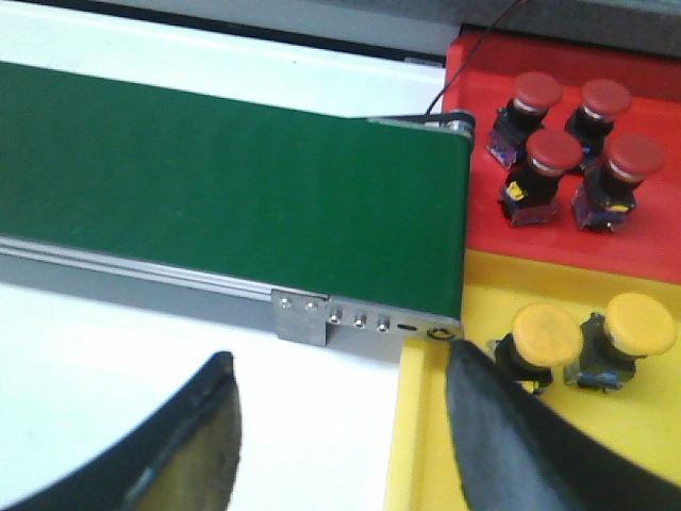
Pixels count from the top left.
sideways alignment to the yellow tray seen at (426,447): 50 millimeters to the right
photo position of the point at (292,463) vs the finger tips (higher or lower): lower
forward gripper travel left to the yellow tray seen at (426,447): 162 millimeters
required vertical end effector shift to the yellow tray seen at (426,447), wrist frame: 160 millimeters down
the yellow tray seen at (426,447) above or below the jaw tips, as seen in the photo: below
